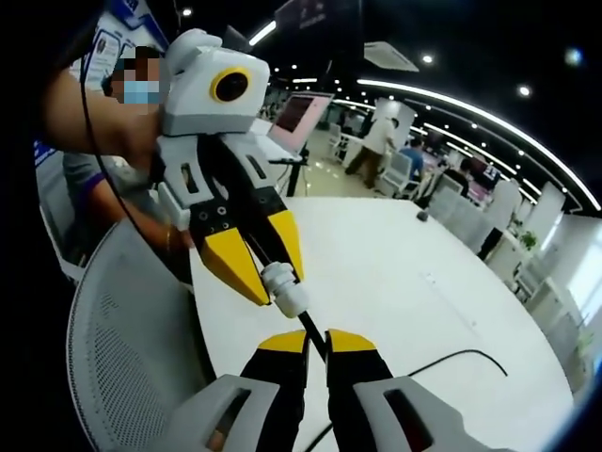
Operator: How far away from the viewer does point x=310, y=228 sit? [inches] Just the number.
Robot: 22.8
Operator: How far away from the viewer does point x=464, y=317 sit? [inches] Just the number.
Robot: 16.3
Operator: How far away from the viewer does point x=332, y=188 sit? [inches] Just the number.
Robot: 120.0
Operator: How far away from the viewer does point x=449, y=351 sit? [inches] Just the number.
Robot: 12.4
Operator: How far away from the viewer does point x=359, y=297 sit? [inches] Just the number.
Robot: 16.1
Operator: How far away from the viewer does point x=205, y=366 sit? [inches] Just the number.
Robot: 8.8
